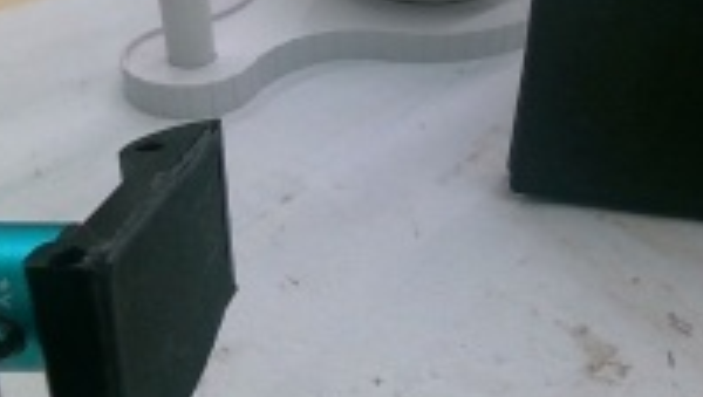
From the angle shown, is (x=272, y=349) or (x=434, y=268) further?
(x=434, y=268)

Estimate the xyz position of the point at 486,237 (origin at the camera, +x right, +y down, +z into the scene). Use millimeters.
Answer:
(47, 13, 262)

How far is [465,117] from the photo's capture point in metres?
0.320

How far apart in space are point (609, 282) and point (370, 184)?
9.3 centimetres

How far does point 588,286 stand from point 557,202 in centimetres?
4.3

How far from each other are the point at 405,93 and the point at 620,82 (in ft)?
0.350

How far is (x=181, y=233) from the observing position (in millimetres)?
92

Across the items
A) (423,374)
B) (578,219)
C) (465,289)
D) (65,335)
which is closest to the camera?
(65,335)

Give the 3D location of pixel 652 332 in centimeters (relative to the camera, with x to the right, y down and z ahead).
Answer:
(9.3, 4.1, 23.0)

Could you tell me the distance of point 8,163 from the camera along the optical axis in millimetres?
293

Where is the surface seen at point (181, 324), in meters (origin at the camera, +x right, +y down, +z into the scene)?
(-0.020, 0.015, 0.092)

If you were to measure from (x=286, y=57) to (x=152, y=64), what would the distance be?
57mm

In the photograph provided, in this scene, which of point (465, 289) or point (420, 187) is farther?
point (420, 187)

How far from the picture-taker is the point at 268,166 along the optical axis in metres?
0.293

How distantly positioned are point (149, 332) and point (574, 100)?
20.6cm

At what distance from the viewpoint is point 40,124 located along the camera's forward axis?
31.2 cm

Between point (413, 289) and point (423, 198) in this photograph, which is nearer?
point (413, 289)

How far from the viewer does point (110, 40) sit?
1.209 ft

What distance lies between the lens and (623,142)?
260mm

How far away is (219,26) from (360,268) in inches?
6.18

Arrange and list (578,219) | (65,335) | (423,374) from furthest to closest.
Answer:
(578,219) > (423,374) > (65,335)

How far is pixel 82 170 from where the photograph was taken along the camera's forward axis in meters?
0.290

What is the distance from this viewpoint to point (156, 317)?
0.085m
